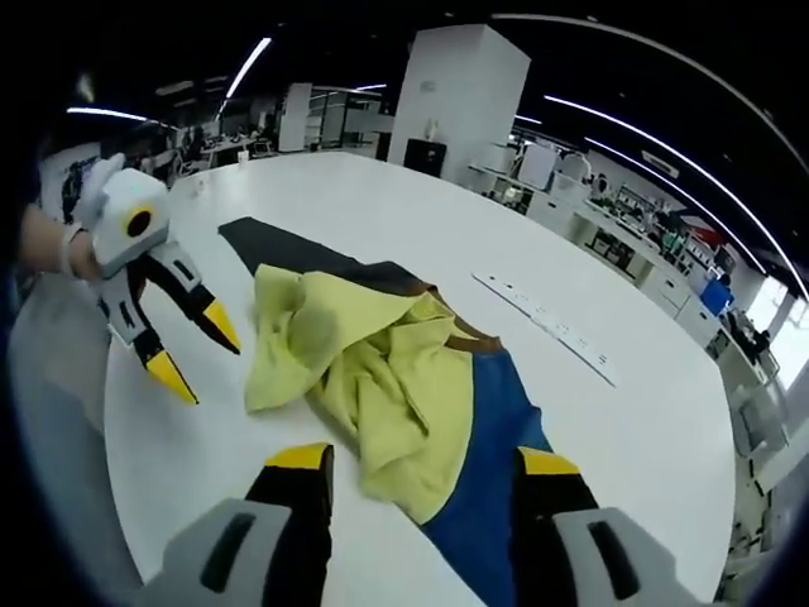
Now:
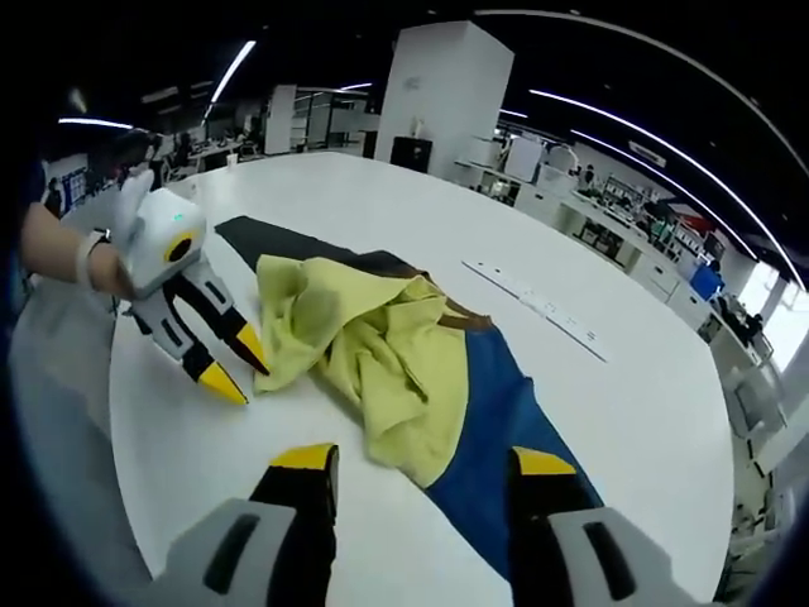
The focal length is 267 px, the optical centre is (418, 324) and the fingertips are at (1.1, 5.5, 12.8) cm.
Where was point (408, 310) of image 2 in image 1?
[412, 332]
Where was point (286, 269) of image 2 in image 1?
[284, 282]
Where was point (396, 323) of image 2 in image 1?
[399, 345]
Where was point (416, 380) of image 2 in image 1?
[417, 409]
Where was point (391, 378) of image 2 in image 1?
[391, 406]
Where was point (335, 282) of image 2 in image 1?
[335, 300]
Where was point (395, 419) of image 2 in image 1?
[392, 454]
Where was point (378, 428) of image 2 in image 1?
[375, 462]
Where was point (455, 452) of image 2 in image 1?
[455, 486]
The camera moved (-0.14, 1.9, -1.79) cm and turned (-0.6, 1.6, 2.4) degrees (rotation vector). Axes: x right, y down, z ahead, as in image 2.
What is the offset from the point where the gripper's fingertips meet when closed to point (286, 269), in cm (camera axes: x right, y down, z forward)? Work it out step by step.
Match in image 1: (284, 282)
Lens distortion: too large to triangulate
Depth ≈ 24.9 cm
Right of the camera ≈ -13.7 cm
Down from the camera ≈ -5.6 cm
Offset = (right, down, depth) - fingertips = (-13.7, -5.6, 24.9) - (1.1, 5.5, 12.8) = (-14.8, -11.1, 12.1) cm
Is that point where the fingertips would close? no
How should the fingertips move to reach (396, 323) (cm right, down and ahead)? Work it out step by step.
Match in image 1: (399, 345)
Lens distortion: small
Without the rotation = (399, 345) rotated by (0.6, -1.6, -2.4) degrees = (392, 343)
Shift in y = 343 - 323 = 20 px
Pixels from centre = 343 - 324 = 19 px
Depth = (focal length * move down - pixels from centre * move ahead) / shift = (267 * 1.9 - 19 * (-1.79)) / 20 = (507.3 - (-34.01)) / 20 = 541.31 / 20 = 27.1 cm
Right of the camera = (x - centre x) * depth / focal length = (396 - 418) * 27.1 / 267 = -2.2 cm
Down from the camera = (y - centre y) * depth / focal length = (323 - 324) * 27.1 / 267 = -0.1 cm
Offset = (right, down, depth) - fingertips = (-2.2, -0.1, 27.1) - (1.1, 5.5, 12.8) = (-3.3, -5.6, 14.3) cm
Is that point where the fingertips would close? no
